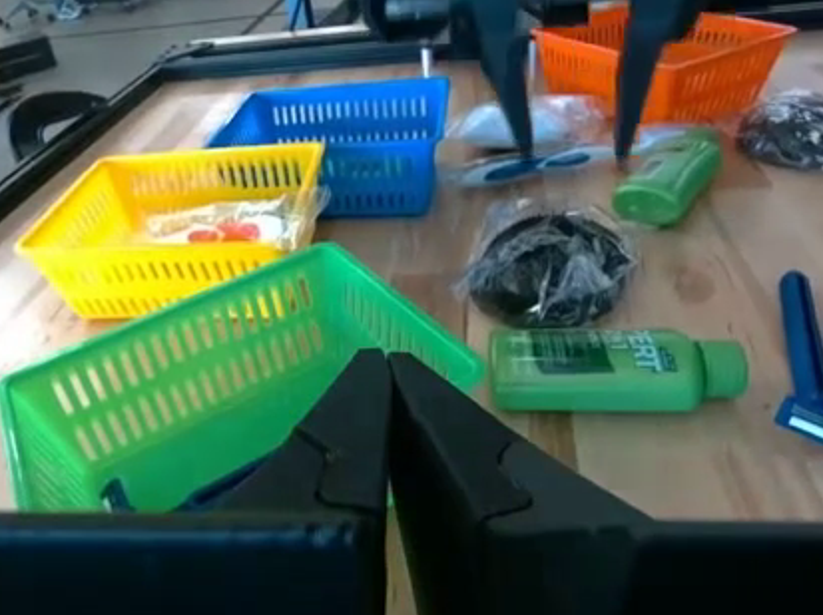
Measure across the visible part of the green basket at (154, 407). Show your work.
Actual size: about 15.4 cm
Opposite edges: (10, 469), (416, 308)
Size in the image = sqrt((416 - 10)^2 + (469 - 308)^2) = 437 px
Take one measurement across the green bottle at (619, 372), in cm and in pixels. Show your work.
Actual size: about 3.3 cm
Opposite edges: (619, 331), (619, 410)
Size in the image = 410 - 331 = 79 px
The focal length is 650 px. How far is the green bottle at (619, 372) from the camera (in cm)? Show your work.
Distance = focal length * actual size / size in the image = 650 * 3.3 / 79 = 27.2 cm
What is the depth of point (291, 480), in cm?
6.4
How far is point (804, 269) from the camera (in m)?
0.325
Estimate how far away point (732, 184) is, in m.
0.403
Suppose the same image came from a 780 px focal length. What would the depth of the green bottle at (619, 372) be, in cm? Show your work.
Distance = focal length * actual size / size in the image = 780 * 3.3 / 79 = 32.6 cm
